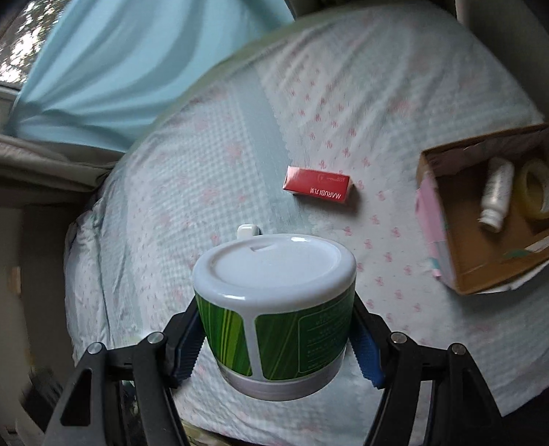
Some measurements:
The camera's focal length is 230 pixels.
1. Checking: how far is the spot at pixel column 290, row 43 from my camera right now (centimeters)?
41.9 centimeters
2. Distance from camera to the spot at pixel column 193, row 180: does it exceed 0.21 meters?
Yes
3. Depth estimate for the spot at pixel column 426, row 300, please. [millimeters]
260 millimeters
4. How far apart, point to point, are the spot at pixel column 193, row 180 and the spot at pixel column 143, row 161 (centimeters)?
30.2 centimeters
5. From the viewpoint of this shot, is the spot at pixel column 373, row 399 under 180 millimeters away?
No
